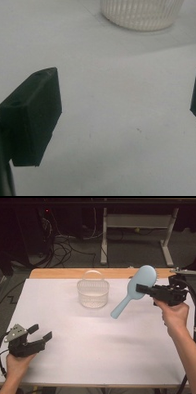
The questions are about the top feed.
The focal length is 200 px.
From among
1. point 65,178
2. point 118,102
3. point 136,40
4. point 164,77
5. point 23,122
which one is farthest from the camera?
point 136,40

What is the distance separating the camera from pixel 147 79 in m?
0.219

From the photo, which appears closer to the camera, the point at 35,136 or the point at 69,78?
the point at 35,136

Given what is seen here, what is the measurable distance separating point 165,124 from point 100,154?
0.220 ft

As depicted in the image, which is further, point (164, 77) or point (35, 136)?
point (164, 77)

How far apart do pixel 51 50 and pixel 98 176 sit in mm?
153

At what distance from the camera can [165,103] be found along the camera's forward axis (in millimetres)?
196

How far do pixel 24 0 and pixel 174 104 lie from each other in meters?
0.272

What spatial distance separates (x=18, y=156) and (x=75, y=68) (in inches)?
5.79

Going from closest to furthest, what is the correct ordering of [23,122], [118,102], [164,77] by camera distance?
[23,122]
[118,102]
[164,77]

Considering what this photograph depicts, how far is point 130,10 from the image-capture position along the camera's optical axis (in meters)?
0.268

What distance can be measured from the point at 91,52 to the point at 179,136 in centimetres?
13.9

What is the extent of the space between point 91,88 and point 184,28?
21.9cm

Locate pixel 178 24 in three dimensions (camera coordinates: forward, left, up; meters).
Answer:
(0.325, -0.137, 0.125)

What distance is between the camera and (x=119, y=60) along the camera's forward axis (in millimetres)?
236

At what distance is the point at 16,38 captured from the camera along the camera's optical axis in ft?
0.794

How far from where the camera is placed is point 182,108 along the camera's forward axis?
194 millimetres

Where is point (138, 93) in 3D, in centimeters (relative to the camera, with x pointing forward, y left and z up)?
(20.1, -4.1, 0.4)

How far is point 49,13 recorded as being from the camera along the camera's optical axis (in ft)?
0.965

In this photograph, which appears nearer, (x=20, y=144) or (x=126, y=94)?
(x=20, y=144)

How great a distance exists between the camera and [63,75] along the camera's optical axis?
0.208m

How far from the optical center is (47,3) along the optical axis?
317 mm

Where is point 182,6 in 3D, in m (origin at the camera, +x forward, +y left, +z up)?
(0.383, -0.170, 0.183)
